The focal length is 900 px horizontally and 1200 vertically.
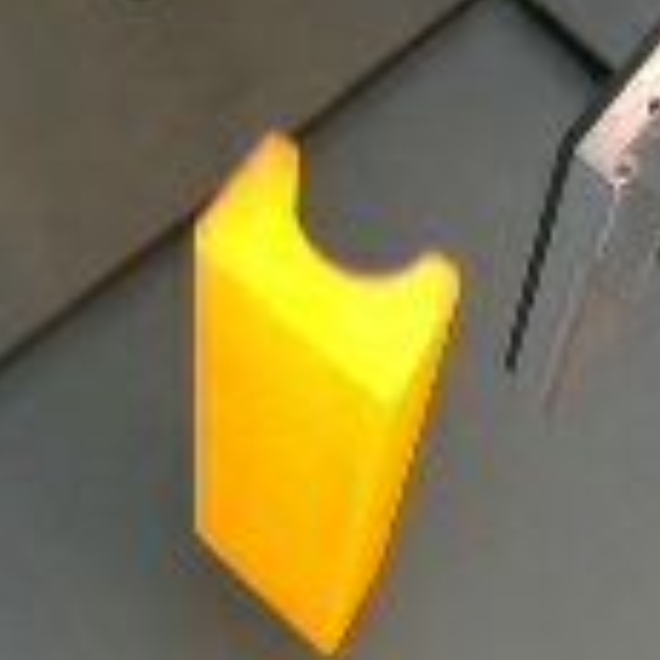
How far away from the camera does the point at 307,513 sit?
207mm

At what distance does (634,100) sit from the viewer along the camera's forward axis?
0.380 feet

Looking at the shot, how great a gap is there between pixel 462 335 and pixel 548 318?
0.540 ft

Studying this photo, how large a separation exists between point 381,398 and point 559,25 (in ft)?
0.781

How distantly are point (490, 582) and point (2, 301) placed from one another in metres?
0.156

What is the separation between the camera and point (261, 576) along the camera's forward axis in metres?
0.243

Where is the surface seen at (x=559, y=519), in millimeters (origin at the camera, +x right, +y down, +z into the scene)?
(69, 43, 273)

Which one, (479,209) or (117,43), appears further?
(479,209)

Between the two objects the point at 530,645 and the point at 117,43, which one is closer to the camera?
the point at 530,645

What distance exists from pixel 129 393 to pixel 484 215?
5.32 inches

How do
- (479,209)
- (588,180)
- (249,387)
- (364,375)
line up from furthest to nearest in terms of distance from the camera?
(479,209)
(249,387)
(364,375)
(588,180)

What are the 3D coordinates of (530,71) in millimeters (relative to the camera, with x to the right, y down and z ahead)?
(80, -78, 359)

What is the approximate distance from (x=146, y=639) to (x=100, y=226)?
0.097 metres

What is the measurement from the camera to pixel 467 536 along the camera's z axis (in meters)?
0.267

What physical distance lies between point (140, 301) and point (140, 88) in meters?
0.051

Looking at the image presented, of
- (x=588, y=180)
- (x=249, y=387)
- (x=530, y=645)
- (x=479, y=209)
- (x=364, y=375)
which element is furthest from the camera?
(x=479, y=209)

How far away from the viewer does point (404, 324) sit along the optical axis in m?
0.172

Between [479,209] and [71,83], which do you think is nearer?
[71,83]

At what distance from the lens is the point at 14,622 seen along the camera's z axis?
23.9 cm

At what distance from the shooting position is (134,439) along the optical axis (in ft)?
0.878

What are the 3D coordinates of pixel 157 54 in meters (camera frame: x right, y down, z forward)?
(-0.056, -0.067, 0.285)

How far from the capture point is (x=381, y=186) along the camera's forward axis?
32.4 cm

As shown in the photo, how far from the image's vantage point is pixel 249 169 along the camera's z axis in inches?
7.28
